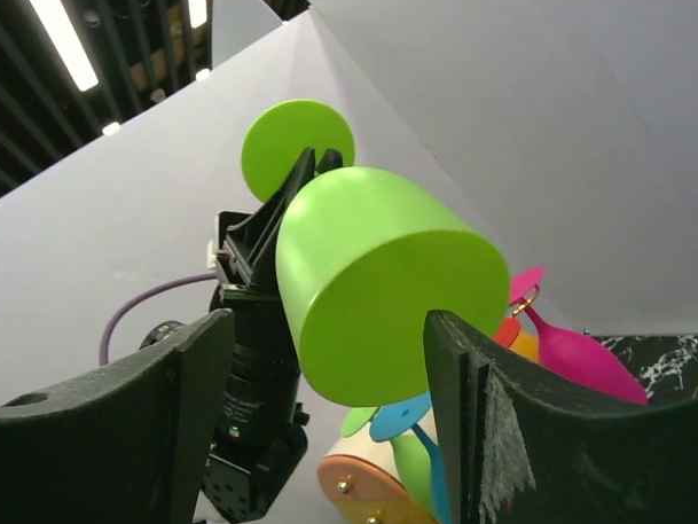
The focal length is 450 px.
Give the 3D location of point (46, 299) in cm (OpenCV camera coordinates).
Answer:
(-52.4, 6.5, 77.6)

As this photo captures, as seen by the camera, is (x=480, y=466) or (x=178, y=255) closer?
(x=480, y=466)

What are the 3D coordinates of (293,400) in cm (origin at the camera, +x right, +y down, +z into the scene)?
(-3.9, 9.9, 32.2)

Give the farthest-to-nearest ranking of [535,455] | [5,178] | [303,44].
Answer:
[5,178]
[303,44]
[535,455]

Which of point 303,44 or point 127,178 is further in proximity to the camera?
point 303,44

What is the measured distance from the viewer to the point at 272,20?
1.078 m

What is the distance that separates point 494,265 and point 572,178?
0.715m

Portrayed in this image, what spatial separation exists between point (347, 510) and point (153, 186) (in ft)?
2.197

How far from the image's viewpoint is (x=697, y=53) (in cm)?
52.5

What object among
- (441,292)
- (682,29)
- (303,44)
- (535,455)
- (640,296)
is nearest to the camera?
(535,455)

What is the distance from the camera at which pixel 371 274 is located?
0.141 metres

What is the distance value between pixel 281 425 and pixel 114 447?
0.266 m

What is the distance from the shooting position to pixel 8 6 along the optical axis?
1.921 meters

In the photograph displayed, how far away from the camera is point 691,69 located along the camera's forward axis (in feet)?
1.770

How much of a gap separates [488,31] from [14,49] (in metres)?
2.259

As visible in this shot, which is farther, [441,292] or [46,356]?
[46,356]

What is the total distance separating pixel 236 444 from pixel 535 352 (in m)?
0.388

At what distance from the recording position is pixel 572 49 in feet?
2.085

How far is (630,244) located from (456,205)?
354 millimetres

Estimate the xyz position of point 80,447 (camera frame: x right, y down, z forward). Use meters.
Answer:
(-0.037, 0.025, 0.061)

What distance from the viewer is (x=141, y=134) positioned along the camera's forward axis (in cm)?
85.8

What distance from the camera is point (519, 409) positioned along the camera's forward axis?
0.070 metres

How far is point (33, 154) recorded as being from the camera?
271.5 cm
